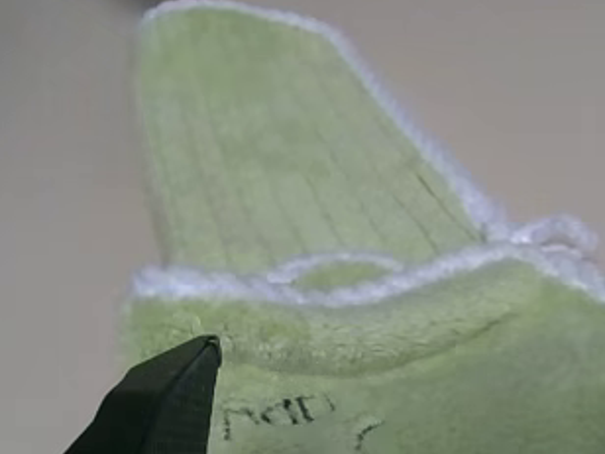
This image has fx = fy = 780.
The image puts point [260, 124] at a depth of 32 centimeters.
In camera coordinates, point [16, 303] has a depth of 27 centimeters.
From where the picture was taken, point [519, 283] is about 20 centimeters away.
The real-world distance between point [160, 30] and point [260, 124] is approximately 9 centimeters.
The distance separating point [519, 283] and point [26, 195] is roughly 21 centimeters.
The segment joining point [16, 303] and point [89, 399] has a length of 6 centimeters.
